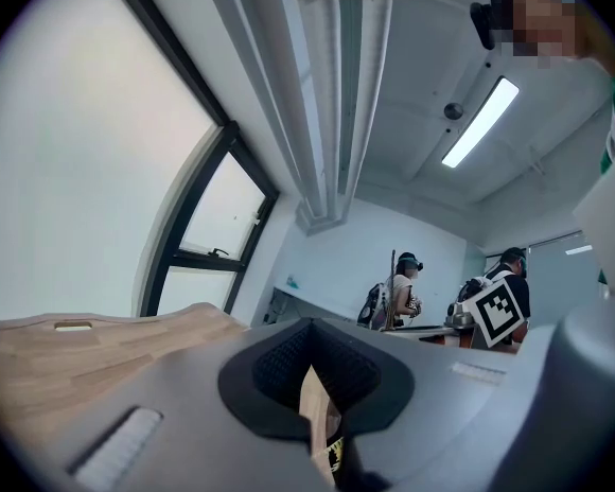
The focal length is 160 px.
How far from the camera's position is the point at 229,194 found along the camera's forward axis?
3.677 ft

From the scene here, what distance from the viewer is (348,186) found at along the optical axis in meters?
1.454

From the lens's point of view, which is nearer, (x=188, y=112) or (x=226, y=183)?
(x=188, y=112)

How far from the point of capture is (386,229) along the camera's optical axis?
2.399 meters

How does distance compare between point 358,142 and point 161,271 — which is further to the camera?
point 358,142

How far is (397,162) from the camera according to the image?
92.42 inches

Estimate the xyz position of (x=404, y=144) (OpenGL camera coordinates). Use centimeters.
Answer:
(145.9, 152.5, -192.9)

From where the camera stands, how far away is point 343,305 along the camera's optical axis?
2287 mm

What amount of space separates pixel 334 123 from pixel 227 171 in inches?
30.88

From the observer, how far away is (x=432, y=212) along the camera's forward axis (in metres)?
2.345

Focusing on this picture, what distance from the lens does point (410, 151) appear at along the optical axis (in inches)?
78.00

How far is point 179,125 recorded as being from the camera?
56.5cm

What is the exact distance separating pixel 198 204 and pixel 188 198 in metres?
0.168

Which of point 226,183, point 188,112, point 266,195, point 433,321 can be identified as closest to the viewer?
point 188,112

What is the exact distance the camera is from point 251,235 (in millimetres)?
1581

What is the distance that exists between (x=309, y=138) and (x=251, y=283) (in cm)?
140.1

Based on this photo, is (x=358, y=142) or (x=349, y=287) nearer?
(x=358, y=142)

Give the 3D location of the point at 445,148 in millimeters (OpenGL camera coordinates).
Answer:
(2075, 1452, -1697)

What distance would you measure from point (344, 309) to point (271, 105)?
90.08 inches

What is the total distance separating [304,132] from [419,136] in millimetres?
1838

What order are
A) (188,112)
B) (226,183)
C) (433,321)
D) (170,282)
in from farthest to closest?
1. (433,321)
2. (226,183)
3. (170,282)
4. (188,112)

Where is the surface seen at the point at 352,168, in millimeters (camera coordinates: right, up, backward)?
(358, 621, -1165)

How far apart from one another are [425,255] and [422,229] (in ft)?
1.406
